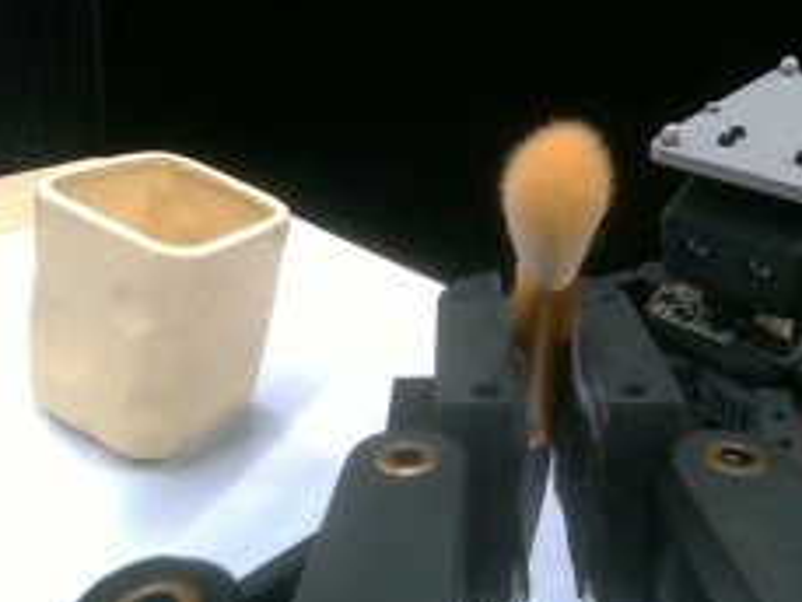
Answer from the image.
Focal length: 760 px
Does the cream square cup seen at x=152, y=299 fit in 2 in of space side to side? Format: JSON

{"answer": false}

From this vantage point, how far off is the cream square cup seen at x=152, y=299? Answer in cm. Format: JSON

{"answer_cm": 29.1}

